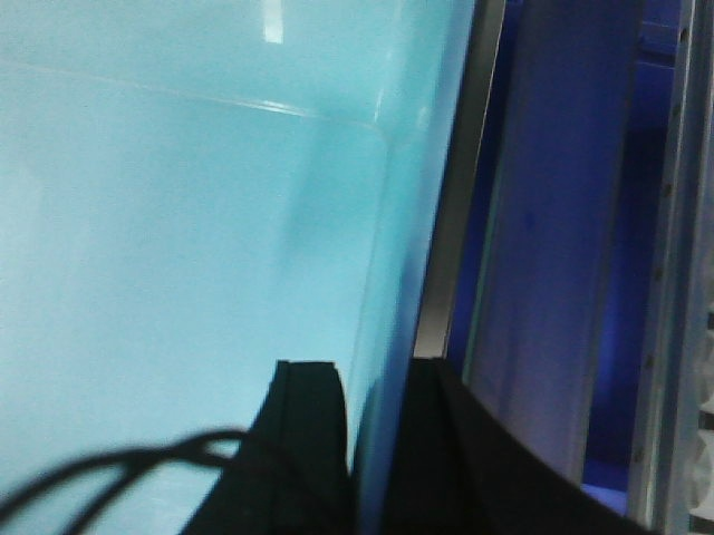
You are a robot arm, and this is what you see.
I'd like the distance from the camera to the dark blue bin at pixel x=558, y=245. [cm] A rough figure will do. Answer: Roughly 20cm.
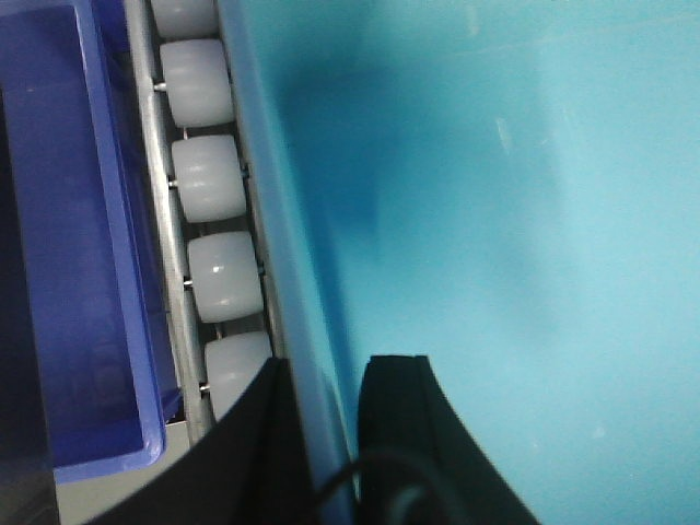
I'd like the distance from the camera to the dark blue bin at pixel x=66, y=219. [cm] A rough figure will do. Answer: Roughly 65cm.
